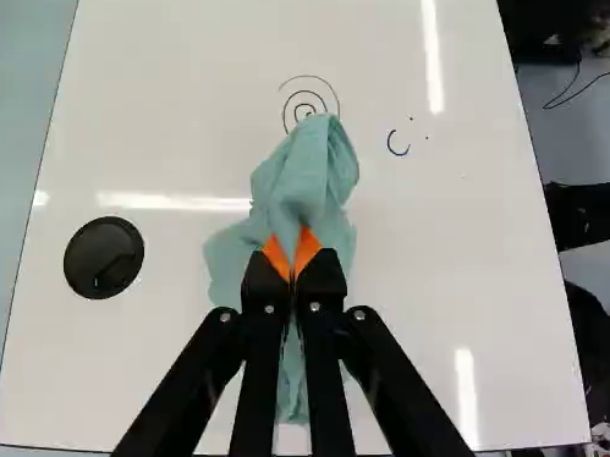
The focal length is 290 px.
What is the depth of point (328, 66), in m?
0.38
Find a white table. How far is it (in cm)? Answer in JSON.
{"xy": [194, 32], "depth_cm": 39.3}
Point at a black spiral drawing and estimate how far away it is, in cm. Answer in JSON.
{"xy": [306, 93], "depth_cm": 37.2}
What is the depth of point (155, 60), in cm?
38.1
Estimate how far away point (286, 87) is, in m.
0.37
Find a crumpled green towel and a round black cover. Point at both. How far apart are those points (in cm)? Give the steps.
Crumpled green towel: pixel (309, 172), depth ≈ 19.7 cm
Round black cover: pixel (104, 258), depth ≈ 31.2 cm
Difference in the image plane ≈ 22.9 cm
Depth difference = 31.2 - 19.7 = 11.5 cm
Distance = sqrt(difference in the image plane^2 + depth difference^2) = sqrt(22.9^2 + 11.5^2) = 25.6 cm
